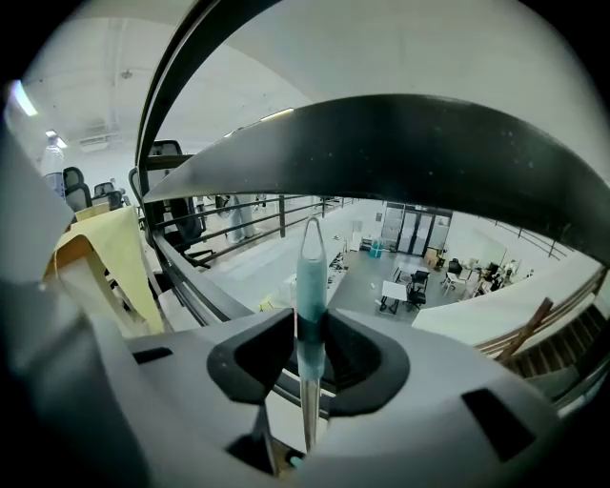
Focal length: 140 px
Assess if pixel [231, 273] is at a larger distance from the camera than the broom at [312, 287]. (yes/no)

Yes

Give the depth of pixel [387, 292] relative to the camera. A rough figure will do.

354 centimetres

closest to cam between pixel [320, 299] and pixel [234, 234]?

Pixel [320, 299]

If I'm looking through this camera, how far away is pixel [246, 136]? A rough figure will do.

5 centimetres

